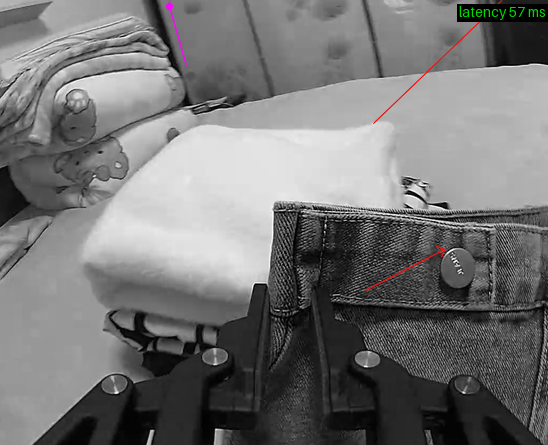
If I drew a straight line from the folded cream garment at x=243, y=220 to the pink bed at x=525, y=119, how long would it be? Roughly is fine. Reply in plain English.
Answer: Best guess: 28 inches.
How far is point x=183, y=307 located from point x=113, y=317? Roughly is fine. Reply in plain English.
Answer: 4 inches or so.
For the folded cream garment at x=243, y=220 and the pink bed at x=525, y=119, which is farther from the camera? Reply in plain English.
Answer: I think the pink bed.
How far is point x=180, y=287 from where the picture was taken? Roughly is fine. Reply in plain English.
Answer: The camera is 9 inches from point x=180, y=287.
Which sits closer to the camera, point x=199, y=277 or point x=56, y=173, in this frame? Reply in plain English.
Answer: Point x=199, y=277 sits closer.
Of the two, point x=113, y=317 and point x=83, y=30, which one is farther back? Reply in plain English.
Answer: Point x=83, y=30 is further away.
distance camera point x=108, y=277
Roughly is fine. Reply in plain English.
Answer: 10 inches from the camera.
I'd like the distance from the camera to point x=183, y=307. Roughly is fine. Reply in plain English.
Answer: Roughly 10 inches from the viewpoint.
